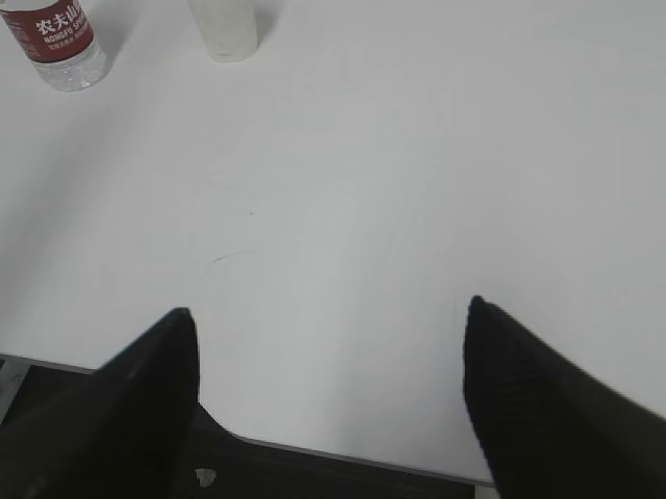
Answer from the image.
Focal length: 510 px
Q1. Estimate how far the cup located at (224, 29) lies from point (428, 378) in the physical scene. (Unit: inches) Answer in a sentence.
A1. They're about 14.2in apart.

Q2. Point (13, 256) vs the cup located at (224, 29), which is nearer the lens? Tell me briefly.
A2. point (13, 256)

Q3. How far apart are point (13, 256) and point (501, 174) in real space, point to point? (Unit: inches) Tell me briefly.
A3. Just about 15.5in.

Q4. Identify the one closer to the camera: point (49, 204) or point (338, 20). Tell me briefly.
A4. Point (49, 204), it seems.

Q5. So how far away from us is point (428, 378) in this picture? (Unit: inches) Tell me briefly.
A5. Roughly 13.1in.

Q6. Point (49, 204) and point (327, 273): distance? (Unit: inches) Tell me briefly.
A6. Just about 9.6in.

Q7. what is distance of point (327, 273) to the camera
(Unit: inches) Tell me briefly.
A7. 14.9in.

